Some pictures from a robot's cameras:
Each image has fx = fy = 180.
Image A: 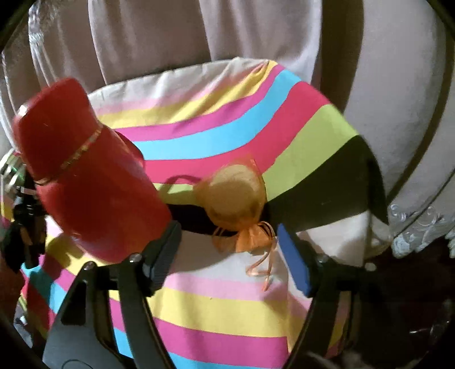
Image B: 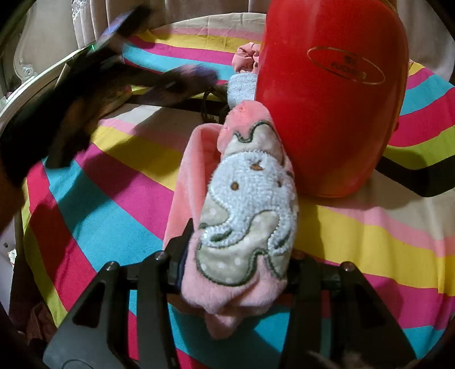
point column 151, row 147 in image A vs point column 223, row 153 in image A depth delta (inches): 2.1
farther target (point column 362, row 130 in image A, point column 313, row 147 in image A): point column 362, row 130 in image A
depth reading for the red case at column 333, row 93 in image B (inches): 3.2
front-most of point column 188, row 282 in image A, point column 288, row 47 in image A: point column 188, row 282 in image A
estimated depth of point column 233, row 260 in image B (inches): 2.5
